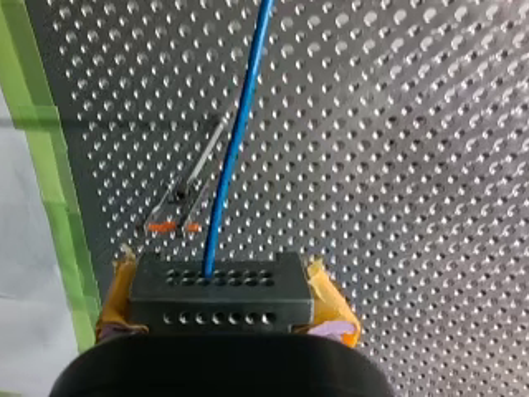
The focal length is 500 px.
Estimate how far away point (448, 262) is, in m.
0.452
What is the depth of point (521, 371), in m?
0.499
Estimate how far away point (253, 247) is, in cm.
49.3
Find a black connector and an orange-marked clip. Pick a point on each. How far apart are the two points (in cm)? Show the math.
Black connector: pixel (222, 286), depth: about 11.3 cm
Orange-marked clip: pixel (182, 199), depth: about 48.2 cm
Offset in the image plane: about 4.2 cm
Depth offset = 48.2 - 11.3 = 36.9 cm
Total distance = sqrt(offset in the image plane^2 + depth offset^2) = sqrt(4.2^2 + 36.9^2) = 37.1 cm
